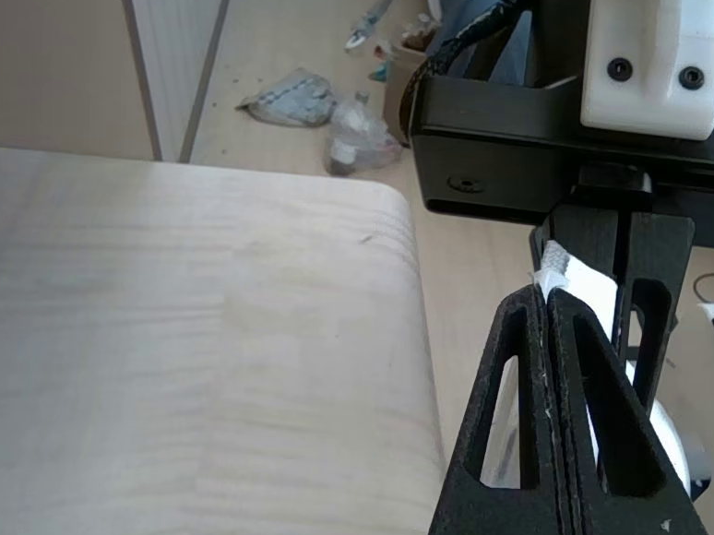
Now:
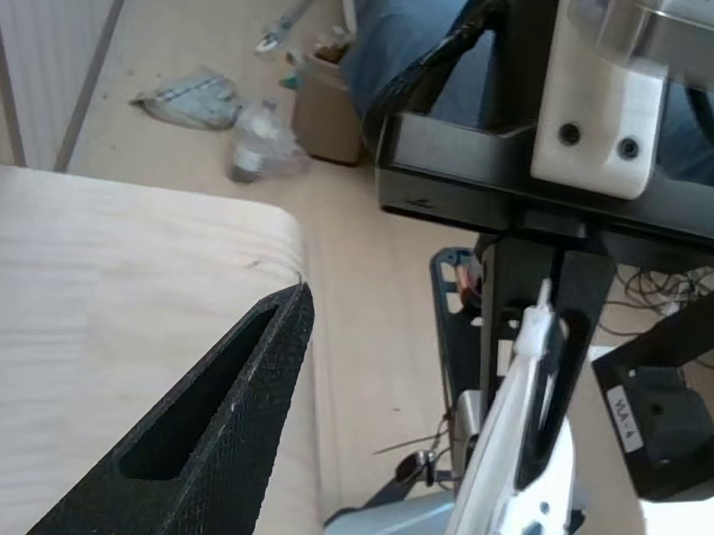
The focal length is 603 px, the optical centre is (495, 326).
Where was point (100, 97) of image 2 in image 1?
[210, 105]
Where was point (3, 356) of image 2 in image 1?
[156, 330]
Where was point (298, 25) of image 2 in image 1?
[384, 18]
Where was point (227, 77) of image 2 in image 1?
[321, 76]
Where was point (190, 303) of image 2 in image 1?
[312, 278]
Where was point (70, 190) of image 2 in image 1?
[202, 179]
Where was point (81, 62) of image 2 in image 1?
[193, 74]
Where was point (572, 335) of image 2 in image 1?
moved
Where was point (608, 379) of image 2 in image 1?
out of view
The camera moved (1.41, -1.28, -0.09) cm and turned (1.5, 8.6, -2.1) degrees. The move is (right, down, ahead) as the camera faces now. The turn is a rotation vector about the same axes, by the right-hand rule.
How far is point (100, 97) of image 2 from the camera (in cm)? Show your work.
In image 1: (210, 105)
Lens distortion: small
With the camera's turn undone = (210, 105) rotated by (-1.5, -8.6, 2.1) degrees = (103, 92)
Parallax in y = 92 - 97 = -5 px, too small to triangulate
Estimated depth ≈ 152.9 cm
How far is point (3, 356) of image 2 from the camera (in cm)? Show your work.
In image 1: (156, 330)
Lens distortion: too large to triangulate
Estimated depth ≈ 30.4 cm
